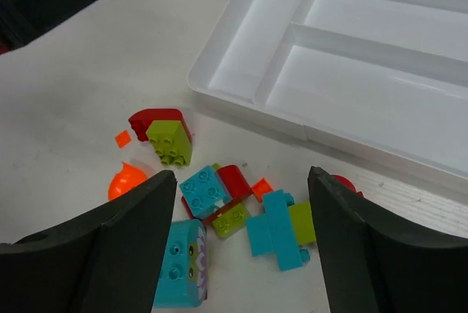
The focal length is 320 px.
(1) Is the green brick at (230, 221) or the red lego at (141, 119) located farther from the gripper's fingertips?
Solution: the red lego
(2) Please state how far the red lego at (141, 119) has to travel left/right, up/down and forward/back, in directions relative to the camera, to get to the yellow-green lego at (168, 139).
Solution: 0.034 m to the right / 0.020 m down / 0.024 m back
